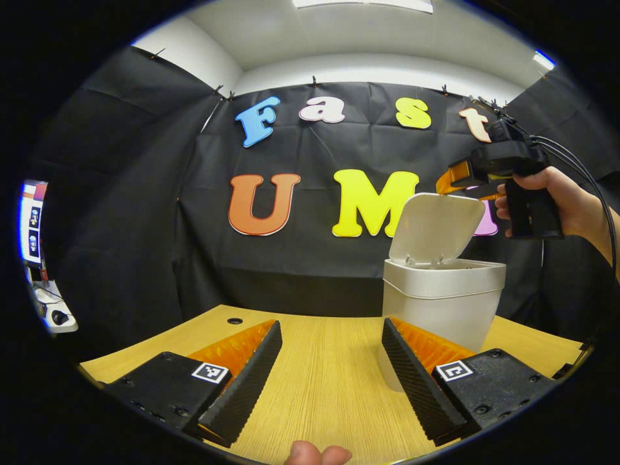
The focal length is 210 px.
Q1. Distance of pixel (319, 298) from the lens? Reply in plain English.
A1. It's about 67.8 cm away.

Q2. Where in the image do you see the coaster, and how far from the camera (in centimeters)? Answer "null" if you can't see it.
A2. null

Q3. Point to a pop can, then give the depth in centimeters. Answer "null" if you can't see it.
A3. null

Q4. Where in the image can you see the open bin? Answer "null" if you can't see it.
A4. (440, 294)

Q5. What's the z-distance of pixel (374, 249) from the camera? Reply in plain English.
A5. About 68.9 cm.

